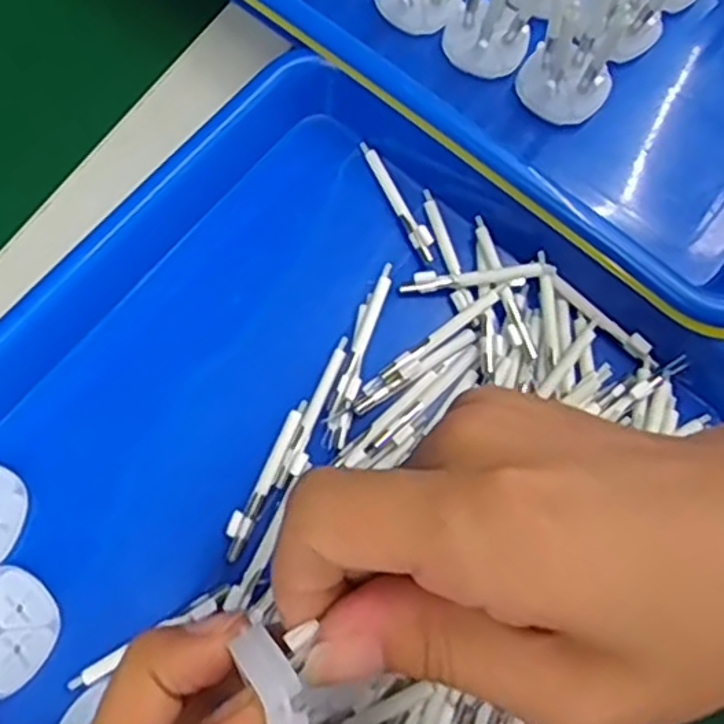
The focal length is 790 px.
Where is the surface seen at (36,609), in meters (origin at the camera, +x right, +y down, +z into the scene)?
(-0.112, 0.081, 0.285)

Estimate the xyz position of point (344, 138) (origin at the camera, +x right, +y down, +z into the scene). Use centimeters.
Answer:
(-0.8, -9.7, 32.7)

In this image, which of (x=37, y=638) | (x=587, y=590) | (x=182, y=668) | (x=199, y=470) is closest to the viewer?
(x=587, y=590)

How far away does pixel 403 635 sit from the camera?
190 millimetres

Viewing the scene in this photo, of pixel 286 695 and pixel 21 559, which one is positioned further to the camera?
pixel 21 559

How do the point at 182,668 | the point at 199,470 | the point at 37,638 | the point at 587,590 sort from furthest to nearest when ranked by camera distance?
the point at 199,470 > the point at 37,638 > the point at 182,668 > the point at 587,590

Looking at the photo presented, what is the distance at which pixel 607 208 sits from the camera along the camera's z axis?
314 mm

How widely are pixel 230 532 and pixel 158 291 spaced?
9.7 centimetres

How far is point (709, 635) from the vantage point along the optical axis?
18.0 cm

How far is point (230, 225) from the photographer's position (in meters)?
0.326

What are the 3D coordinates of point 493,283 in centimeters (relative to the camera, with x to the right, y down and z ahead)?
(5.0, -3.3, 30.9)

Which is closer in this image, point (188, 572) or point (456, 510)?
point (456, 510)

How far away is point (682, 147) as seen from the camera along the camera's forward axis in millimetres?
324

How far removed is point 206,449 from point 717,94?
0.263m

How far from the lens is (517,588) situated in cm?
17.2

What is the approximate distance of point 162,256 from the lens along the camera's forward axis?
1.042 ft

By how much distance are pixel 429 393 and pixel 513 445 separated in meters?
0.114

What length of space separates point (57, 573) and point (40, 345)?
83mm

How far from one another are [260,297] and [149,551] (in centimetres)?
10.3

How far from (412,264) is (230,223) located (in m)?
0.079

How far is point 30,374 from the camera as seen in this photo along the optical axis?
308 millimetres

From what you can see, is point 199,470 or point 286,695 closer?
point 286,695

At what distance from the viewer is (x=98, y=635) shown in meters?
0.287
